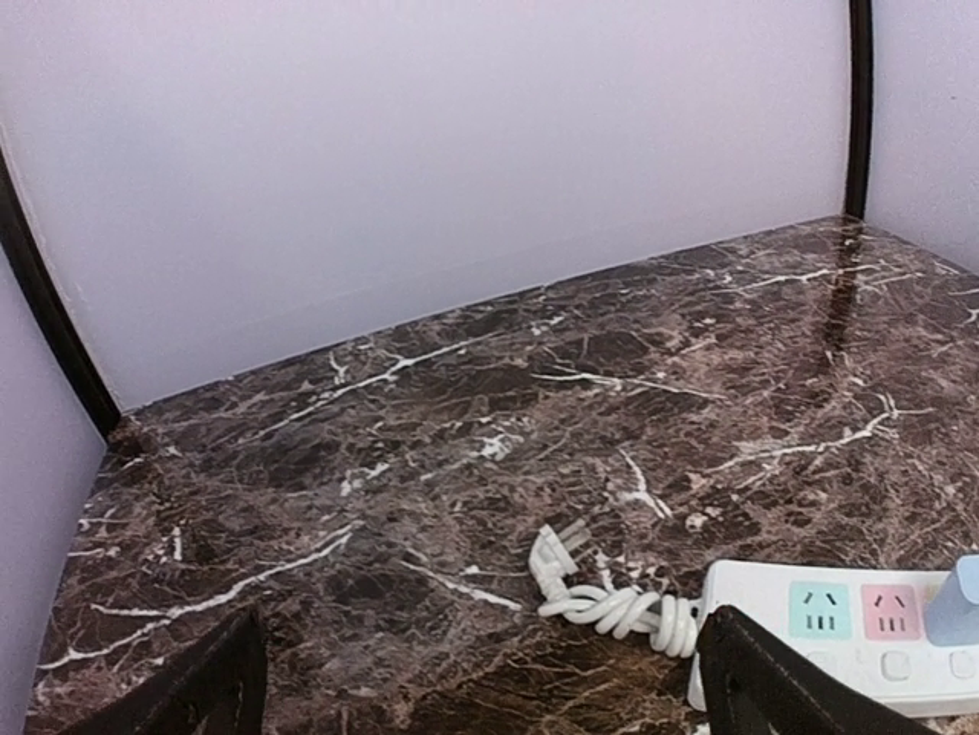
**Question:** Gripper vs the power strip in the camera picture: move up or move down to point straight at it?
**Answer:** down

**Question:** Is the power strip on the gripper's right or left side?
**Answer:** right

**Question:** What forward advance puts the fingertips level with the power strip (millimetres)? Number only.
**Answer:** 64

